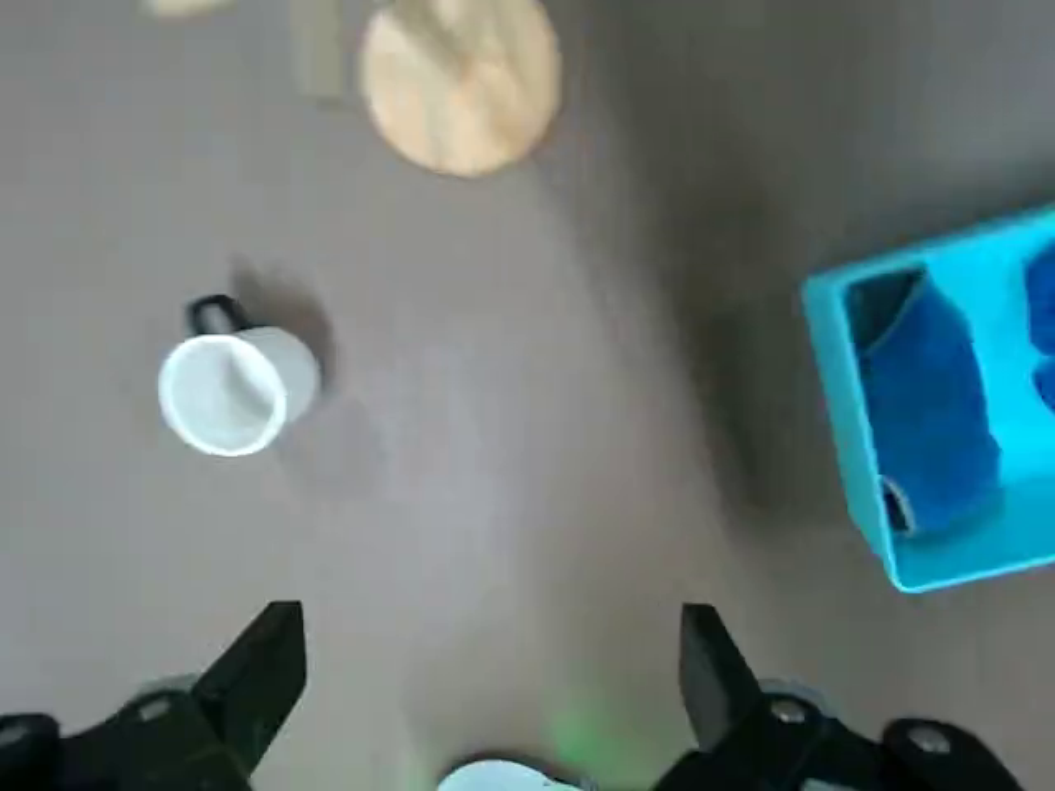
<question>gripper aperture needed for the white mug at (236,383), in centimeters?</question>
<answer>10.5 cm</answer>
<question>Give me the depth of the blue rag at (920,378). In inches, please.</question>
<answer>18.8 in</answer>
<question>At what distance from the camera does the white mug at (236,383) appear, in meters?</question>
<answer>0.567 m</answer>
